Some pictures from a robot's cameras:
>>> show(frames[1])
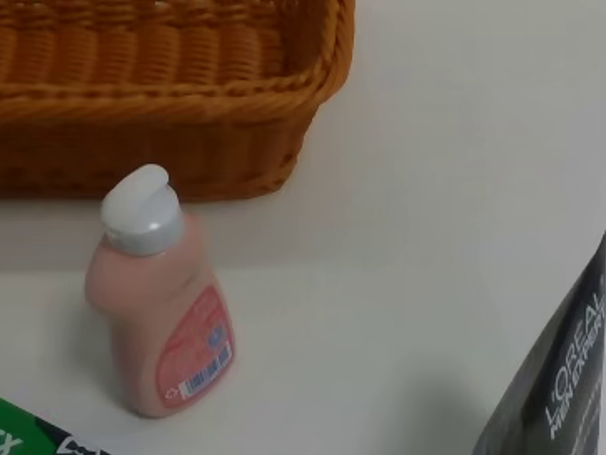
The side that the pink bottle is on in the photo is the left.
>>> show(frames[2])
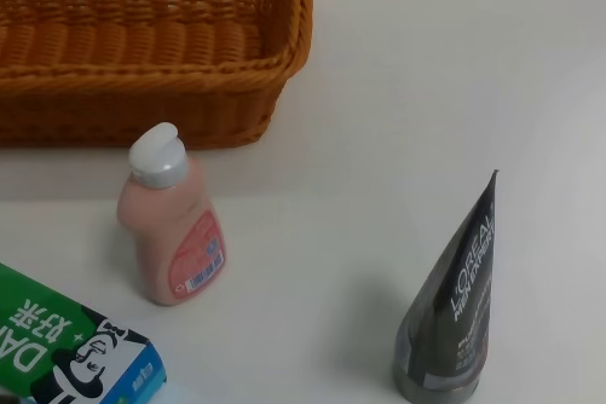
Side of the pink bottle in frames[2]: left.
